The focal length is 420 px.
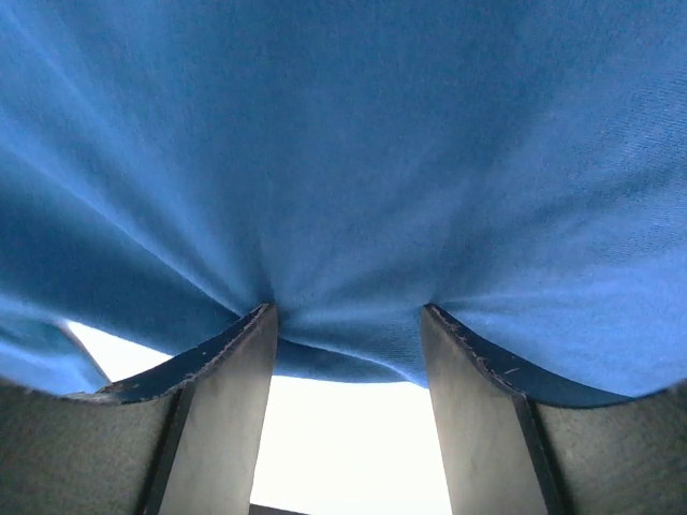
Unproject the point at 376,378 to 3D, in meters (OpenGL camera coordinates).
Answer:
(0.014, -0.042, -0.166)

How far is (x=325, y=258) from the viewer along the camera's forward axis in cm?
12.9

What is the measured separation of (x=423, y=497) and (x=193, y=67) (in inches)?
10.82

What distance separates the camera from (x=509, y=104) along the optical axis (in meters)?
0.09

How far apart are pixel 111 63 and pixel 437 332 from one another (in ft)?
0.36

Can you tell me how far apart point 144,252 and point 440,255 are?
3.88 inches

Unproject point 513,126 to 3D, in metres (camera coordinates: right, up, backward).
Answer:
(0.041, 0.035, -0.097)

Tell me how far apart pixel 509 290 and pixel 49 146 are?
0.14 metres

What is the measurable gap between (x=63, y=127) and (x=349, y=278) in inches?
3.50

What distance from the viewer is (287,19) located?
85 mm

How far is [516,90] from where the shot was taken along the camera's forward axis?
9.1 centimetres

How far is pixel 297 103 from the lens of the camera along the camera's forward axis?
0.10 meters

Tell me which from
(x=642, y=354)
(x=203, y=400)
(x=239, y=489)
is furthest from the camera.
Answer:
(x=642, y=354)

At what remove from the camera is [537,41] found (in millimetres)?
84

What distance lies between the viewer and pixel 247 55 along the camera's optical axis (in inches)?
3.58

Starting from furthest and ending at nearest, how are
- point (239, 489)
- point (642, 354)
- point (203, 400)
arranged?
point (642, 354) > point (239, 489) > point (203, 400)

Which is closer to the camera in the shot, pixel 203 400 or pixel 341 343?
pixel 203 400

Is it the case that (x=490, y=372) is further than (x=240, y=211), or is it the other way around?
(x=240, y=211)

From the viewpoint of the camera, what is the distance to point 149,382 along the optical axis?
0.08 metres

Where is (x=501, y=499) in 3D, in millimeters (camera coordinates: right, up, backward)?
(30, -43, -77)

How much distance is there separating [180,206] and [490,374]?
3.77 inches

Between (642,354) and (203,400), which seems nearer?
(203,400)

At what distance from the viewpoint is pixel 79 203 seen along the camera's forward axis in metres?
0.13
